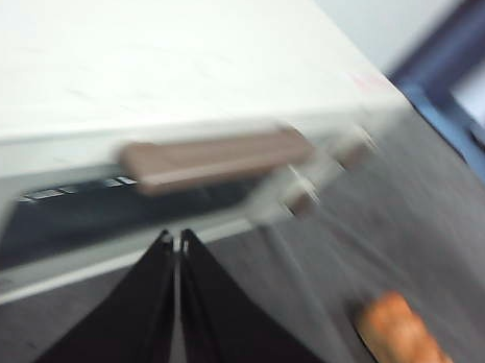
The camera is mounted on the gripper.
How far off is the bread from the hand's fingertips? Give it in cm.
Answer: 42.0 cm.
